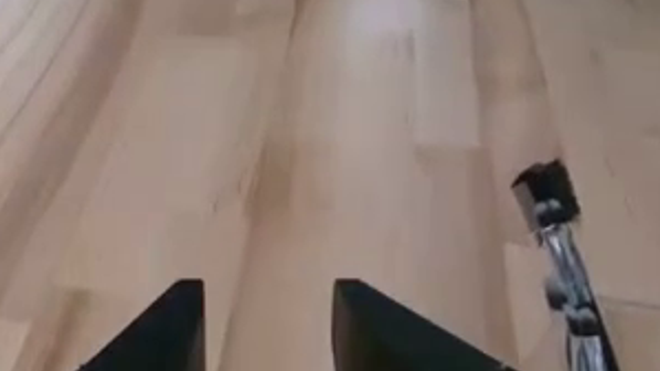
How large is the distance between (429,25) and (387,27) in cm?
3.5

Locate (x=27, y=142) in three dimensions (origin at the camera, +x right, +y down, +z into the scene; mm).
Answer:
(-188, -27, 422)

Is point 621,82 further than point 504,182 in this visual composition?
Yes

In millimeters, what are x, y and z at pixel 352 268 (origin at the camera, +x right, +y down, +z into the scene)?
(10, 44, 388)

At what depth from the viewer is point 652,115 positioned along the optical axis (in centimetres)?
52.7

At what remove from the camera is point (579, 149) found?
490 millimetres

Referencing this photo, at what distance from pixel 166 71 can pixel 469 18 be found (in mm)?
251

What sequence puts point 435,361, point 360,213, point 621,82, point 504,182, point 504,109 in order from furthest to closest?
1. point 621,82
2. point 504,109
3. point 504,182
4. point 360,213
5. point 435,361

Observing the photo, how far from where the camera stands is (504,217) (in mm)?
434

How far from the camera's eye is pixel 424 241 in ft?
1.344

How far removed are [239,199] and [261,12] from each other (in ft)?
0.703

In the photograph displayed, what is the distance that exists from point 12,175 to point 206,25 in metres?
0.207

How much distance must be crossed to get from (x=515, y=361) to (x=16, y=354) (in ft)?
0.779

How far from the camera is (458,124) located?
493 millimetres

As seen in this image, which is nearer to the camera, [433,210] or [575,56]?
[433,210]

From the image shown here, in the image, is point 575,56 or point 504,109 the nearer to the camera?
point 504,109

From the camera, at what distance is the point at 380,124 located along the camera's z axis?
0.482m

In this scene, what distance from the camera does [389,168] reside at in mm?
450

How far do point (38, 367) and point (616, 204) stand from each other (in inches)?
13.42

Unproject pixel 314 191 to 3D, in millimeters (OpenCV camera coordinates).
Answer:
(-11, 3, 427)

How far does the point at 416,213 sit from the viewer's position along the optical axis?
425 millimetres

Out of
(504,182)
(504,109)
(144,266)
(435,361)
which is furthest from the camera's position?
(504,109)

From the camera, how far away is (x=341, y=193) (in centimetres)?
42.8
